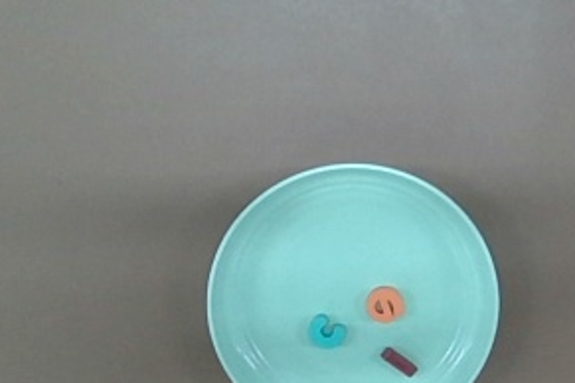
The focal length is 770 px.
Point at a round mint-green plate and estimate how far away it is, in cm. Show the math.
Pixel: (336, 233)
Opposite edges: (208, 303), (498, 303)
Size in pixels = 498 − 208 = 290 px
Real size ≈ 19.7 cm
Depth = focal length × real size ÷ size in pixels = 770 × 19.7 ÷ 290 = 52.3 cm
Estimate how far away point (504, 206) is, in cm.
52.9
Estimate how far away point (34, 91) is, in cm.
50.2
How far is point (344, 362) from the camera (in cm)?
55.0
